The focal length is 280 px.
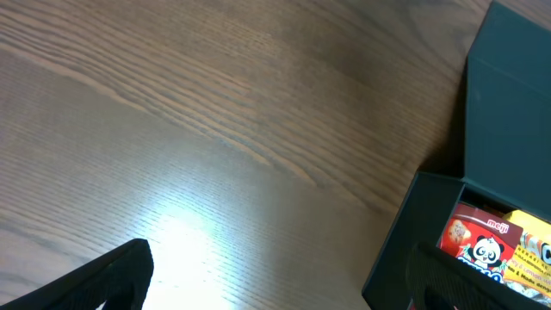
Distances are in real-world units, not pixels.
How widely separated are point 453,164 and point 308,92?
21.7cm

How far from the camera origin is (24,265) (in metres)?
0.33

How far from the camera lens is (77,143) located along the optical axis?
0.33 meters

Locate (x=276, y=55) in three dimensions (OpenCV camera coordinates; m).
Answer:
(-0.001, -0.122, 0.340)

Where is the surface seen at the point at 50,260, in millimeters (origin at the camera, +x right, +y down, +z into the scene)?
(-275, 127, 335)

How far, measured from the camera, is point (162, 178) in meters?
0.34

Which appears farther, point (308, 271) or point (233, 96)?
point (308, 271)

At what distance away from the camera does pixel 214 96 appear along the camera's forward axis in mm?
337

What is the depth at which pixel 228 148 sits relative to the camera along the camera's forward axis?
1.125 feet

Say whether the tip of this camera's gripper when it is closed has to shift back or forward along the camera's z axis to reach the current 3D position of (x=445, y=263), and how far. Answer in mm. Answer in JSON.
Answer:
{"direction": "back", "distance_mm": 20}

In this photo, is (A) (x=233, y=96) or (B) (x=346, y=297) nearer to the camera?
(A) (x=233, y=96)

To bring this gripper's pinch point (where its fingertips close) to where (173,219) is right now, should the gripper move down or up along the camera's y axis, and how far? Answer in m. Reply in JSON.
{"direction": "down", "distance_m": 0.044}

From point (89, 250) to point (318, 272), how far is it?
288 mm

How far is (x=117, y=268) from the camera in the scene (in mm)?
77

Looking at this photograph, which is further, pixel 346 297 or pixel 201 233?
pixel 346 297

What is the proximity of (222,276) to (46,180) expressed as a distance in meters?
0.24

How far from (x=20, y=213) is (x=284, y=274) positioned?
12.86 inches

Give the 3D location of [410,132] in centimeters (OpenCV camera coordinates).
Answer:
(17.2, -3.1, 36.2)

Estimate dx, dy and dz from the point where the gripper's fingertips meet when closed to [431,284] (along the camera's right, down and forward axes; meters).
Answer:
(0.046, 0.004, -0.015)

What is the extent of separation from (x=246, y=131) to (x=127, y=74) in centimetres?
15.4

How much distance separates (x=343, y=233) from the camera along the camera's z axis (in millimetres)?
364

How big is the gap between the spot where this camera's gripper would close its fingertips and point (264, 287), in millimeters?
299

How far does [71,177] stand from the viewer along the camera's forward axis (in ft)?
1.08

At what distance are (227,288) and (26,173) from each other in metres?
0.28

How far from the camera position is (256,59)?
1.110ft
